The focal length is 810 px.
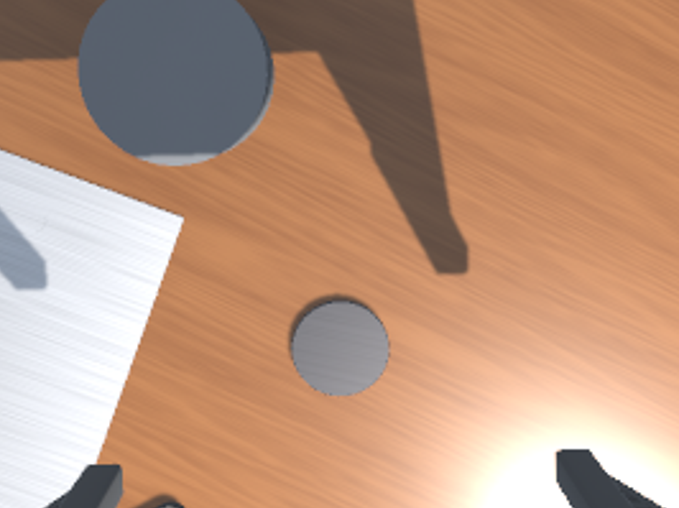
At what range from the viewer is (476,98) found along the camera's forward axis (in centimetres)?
20.3

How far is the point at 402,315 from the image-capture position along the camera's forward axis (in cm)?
21.3

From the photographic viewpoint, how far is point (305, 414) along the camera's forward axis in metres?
0.217

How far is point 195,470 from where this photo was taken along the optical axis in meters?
0.220

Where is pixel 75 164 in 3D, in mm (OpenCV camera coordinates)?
(-67, -23, 204)

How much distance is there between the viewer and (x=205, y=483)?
0.724 feet

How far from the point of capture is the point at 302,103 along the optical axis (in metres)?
0.202

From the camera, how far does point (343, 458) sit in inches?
8.66

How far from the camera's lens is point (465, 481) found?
0.727 ft

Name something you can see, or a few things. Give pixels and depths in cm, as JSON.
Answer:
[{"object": "cylinder", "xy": [174, 70], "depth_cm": 17.7}, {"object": "coin", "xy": [340, 348], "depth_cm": 21.2}]
